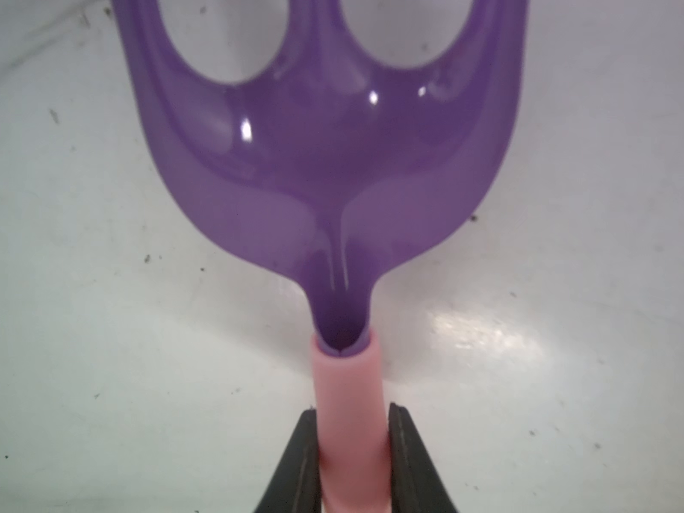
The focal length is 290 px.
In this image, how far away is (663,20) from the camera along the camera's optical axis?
0.060 metres

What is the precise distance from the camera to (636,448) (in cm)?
10.5

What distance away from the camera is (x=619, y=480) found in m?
0.112

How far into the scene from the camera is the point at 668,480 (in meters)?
0.109

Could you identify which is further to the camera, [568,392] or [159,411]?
[159,411]

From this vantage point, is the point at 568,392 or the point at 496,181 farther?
the point at 568,392

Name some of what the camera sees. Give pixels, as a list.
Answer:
- purple rake (325,155)

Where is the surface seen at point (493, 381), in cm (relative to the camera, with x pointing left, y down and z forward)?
(-5.4, 4.1, 10.1)

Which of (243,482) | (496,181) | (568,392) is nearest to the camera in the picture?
(496,181)

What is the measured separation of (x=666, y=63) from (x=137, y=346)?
17.8 cm

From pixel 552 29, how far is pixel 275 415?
14.5cm

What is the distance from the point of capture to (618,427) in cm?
10.2

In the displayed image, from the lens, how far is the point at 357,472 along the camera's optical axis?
78mm

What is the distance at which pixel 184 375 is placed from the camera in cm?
11.8

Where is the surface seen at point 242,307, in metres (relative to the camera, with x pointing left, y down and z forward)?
(0.035, 0.017, 0.102)

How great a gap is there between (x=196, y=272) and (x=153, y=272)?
0.052 ft

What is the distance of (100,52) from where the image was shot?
77 millimetres

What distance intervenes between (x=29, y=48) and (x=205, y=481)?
172mm
